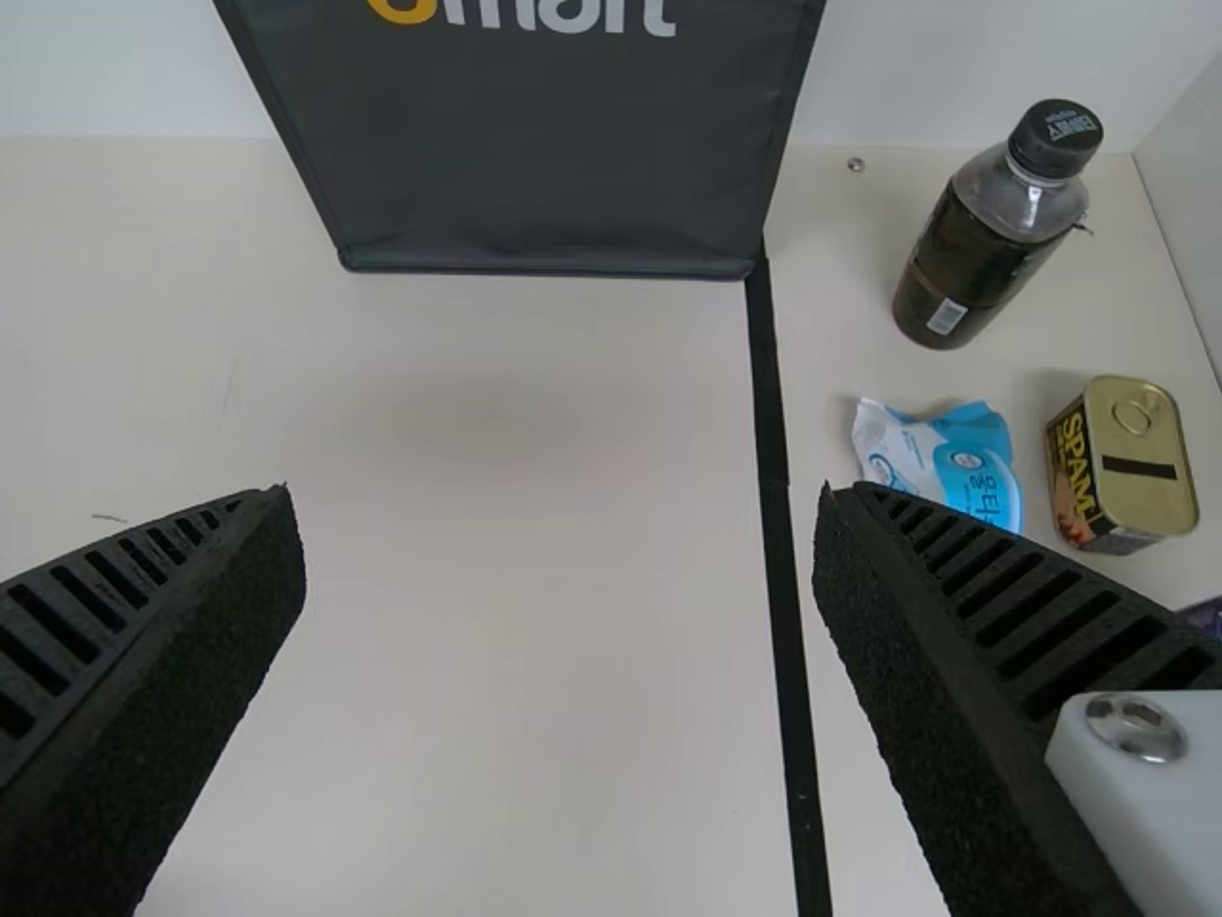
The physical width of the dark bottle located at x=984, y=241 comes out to 0.074 meters.
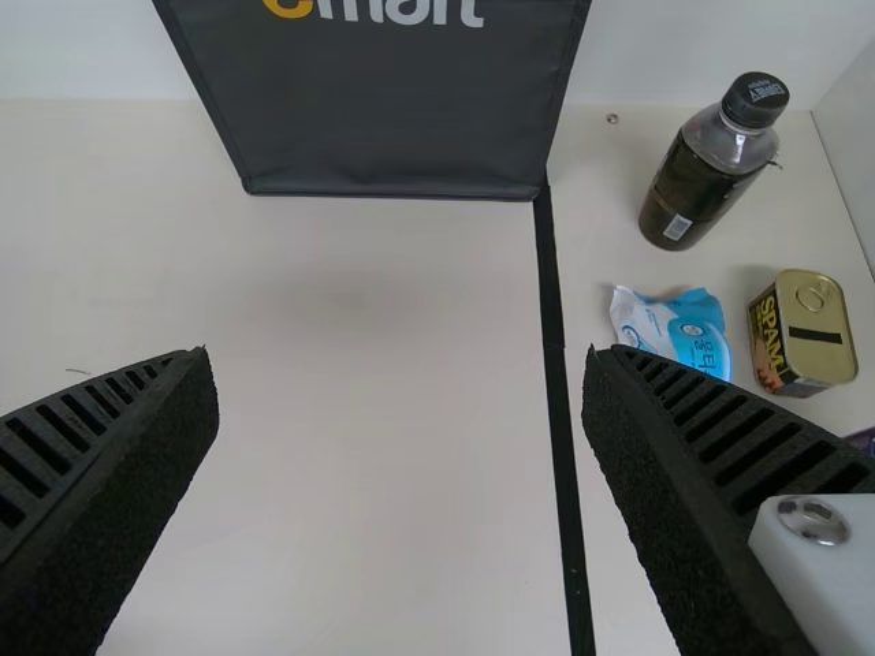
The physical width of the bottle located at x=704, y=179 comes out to 0.075 meters.
